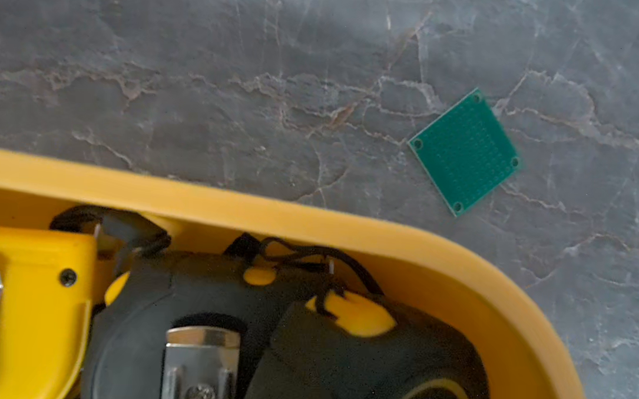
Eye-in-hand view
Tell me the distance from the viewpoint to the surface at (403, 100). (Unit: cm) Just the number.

14.1

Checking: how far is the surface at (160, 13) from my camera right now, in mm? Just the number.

138

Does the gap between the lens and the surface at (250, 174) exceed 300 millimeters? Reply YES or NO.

NO

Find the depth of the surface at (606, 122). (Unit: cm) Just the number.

14.4

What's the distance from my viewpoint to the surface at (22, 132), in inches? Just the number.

5.3

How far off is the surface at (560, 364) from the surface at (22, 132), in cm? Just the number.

16.4

